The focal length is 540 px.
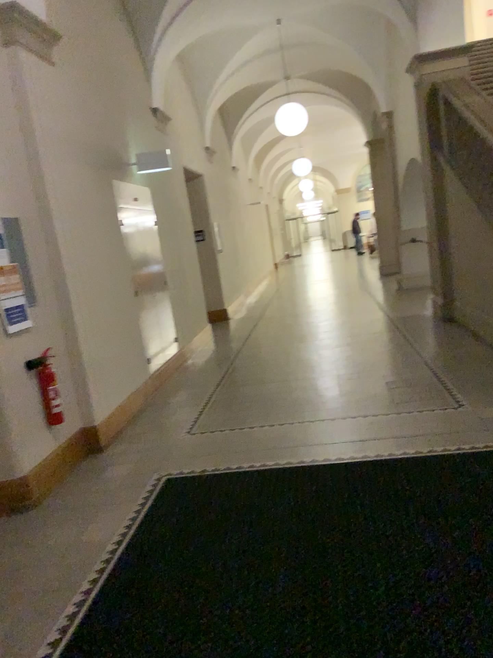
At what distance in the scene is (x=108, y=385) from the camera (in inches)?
183

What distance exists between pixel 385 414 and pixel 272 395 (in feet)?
3.82

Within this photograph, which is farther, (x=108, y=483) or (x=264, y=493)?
(x=108, y=483)

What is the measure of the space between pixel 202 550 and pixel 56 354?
79.7 inches

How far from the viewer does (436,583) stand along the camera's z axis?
84.6 inches

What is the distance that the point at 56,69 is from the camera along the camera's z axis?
14.2ft

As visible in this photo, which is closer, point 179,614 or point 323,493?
point 179,614

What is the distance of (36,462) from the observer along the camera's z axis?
3607 mm

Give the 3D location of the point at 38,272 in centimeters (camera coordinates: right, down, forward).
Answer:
(-148, -35, 391)

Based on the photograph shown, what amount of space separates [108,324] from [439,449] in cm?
293

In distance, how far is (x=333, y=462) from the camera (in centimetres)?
338

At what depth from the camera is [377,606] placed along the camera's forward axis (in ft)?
6.78

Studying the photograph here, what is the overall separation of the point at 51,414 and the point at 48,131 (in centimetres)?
212

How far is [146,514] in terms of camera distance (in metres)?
3.06

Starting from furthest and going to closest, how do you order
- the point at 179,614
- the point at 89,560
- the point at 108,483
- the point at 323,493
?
the point at 108,483
the point at 323,493
the point at 89,560
the point at 179,614

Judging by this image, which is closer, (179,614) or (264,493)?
(179,614)

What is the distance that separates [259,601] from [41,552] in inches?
50.2

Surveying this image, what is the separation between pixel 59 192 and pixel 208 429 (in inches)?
85.4

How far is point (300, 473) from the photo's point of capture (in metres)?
3.31

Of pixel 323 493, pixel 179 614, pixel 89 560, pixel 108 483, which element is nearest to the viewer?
pixel 179 614

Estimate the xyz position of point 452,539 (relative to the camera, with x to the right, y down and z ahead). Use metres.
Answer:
(0.92, 0.97, 2.41)

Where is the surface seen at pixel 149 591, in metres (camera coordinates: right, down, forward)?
(-0.42, 1.17, 2.36)

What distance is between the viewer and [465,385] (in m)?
4.39
